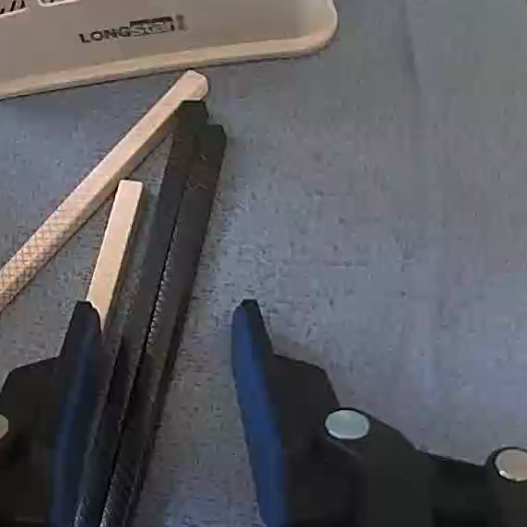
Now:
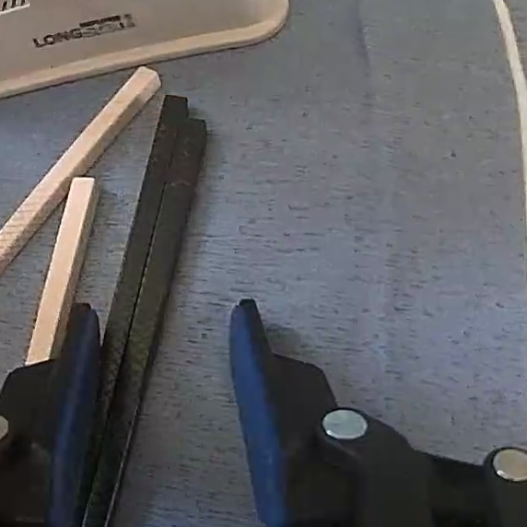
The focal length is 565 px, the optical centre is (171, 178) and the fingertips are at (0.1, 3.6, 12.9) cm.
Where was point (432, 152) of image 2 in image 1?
[477, 173]
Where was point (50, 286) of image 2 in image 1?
[94, 290]
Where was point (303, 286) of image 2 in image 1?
[350, 300]
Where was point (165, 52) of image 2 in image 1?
[215, 56]
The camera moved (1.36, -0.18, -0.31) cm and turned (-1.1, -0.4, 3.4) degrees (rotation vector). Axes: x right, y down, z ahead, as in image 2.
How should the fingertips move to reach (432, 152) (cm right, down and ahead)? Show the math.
In image 1: (477, 173)
Lens distortion: too large to triangulate
Depth ≈ 13.3 cm
Right of the camera ≈ 6.7 cm
Down from the camera ≈ -0.7 cm
Offset = (right, down, depth) − fingertips = (6.7, -0.7, 13.3) − (0.1, 3.6, 12.9) = (6.6, -4.3, 0.4) cm
Between the fingers? no
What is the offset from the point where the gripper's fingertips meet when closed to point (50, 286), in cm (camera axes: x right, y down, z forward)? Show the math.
In image 1: (94, 290)
Lens distortion: small
Corrected for the turn = (94, 290) rotated by (1.1, 0.4, -3.4) degrees = (105, 283)
Disparity in x = 105 − 50 = 55 px
Pixels from centre = 105 − 171 = -66 px
Depth = (focal length × move right − pixels from centre × move ahead) / disparity = (565 × 1.36 − (-66) × (-0.31)) / 55 = (768.4 − 20.46) / 55 = 747.94 / 55 = 13.6 cm
Right of the camera = (x − centre x) × depth / focal length = (50 − 171) × 13.6 / 565 = -2.9 cm
Down from the camera = (y − centre y) × depth / focal length = (286 − 178) × 13.6 / 565 = 2.6 cm
Offset = (right, down, depth) − fingertips = (-2.9, 2.6, 13.6) − (0.1, 3.6, 12.9) = (-3.0, -1.0, 0.7) cm
Between the fingers? maybe
